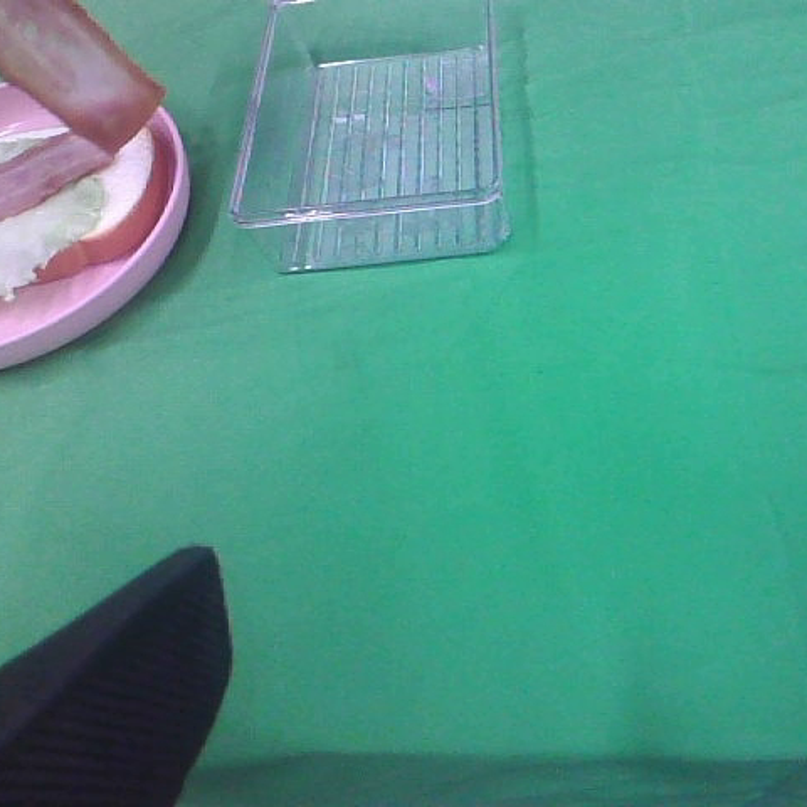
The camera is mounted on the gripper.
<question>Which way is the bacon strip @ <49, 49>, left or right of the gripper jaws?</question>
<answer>left</answer>
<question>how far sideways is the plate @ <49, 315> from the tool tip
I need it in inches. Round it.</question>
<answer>left 9 inches</answer>
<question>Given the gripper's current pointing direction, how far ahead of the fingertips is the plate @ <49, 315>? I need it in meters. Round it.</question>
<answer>0.31 meters</answer>
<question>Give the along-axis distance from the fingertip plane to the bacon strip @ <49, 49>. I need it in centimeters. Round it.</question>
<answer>31 centimeters</answer>
